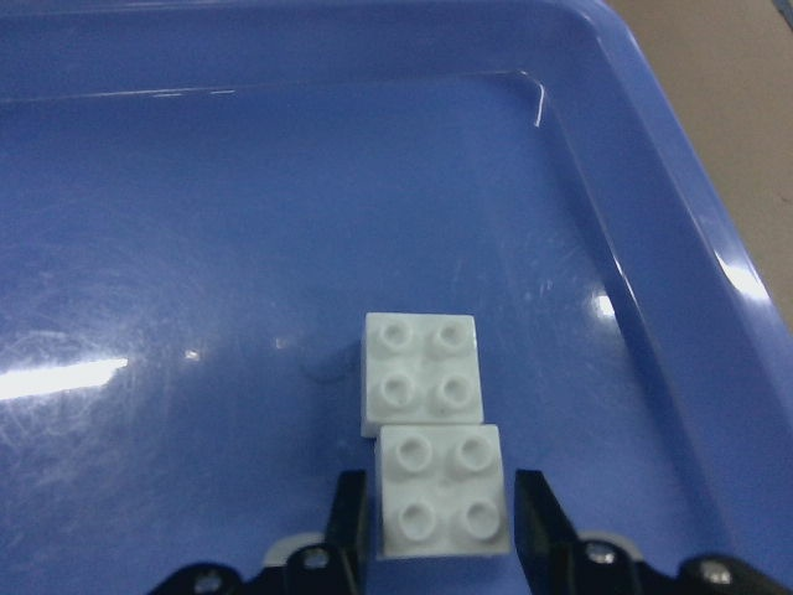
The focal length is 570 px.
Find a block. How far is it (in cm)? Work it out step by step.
Pixel: (419, 366)
Endpoints: (363, 374), (478, 374)
Size in the image = 478 − 363 = 115 px
Real size ≈ 3.2 cm
Depth = focal length × real size / size in the image = 570 × 3.2 / 115 = 15.9 cm
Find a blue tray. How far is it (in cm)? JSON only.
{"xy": [236, 176], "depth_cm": 20.3}
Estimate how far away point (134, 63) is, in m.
0.21
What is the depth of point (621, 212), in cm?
20.5
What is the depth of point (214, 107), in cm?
21.6
